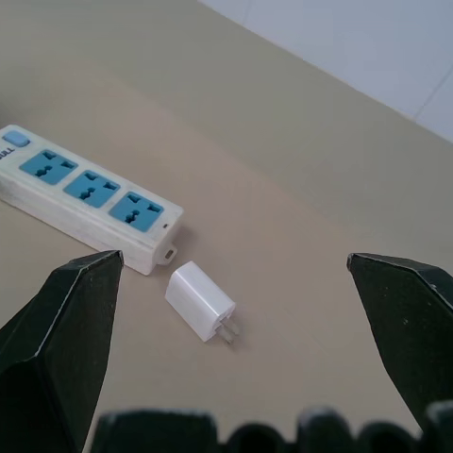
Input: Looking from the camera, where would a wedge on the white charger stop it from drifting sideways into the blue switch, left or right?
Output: left
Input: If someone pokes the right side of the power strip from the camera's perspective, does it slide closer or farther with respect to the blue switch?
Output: closer
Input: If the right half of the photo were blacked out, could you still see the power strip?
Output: yes
